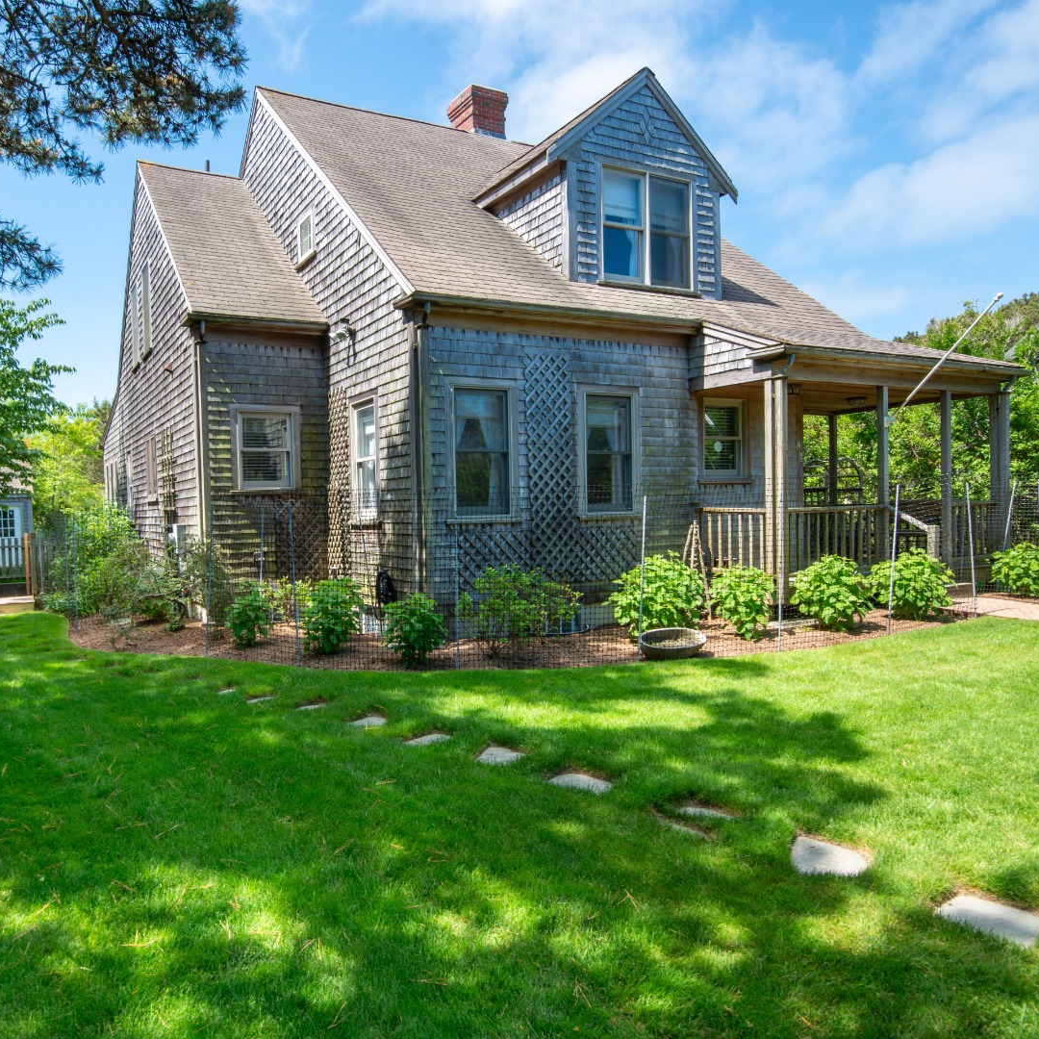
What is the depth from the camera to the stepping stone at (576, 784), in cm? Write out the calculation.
Opposite edges: (552, 776), (610, 789)
Actual size parallel to the image plane ≈ 34.1 cm
Size in the image = sqrt((610 - 552)^2 + (789 - 776)^2) = 59 px
Focal length ≈ 720 px
Distance = focal length * actual size / size in the image = 720 * 34.1 / 59 = 416.1 cm
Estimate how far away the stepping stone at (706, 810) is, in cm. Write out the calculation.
Opposite edges: (676, 807), (737, 817)
Actual size parallel to the image plane ≈ 31.7 cm
Size in the image = sqrt((737 - 676)^2 + (817 - 807)^2) = 62 px
Distance = focal length * actual size / size in the image = 720 * 31.7 / 62 = 368.1 cm
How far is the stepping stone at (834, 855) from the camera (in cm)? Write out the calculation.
Opposite edges: (791, 846), (868, 866)
Actual size parallel to the image plane ≈ 35.3 cm
Size in the image = sqrt((868 - 791)^2 + (866 - 846)^2) = 80 px
Distance = focal length * actual size / size in the image = 720 * 35.3 / 80 = 317.7 cm
